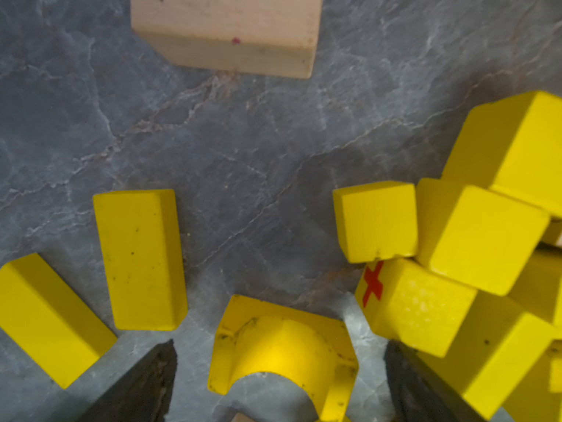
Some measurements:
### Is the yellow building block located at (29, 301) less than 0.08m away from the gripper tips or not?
no

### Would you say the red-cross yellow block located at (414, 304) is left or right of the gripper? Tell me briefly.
Right, I think.

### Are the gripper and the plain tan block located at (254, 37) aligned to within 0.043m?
no

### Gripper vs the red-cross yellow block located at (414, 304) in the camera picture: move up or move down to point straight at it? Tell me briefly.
The gripper should go up.

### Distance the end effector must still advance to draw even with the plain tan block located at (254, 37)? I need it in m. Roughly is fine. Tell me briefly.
0.03m ahead.

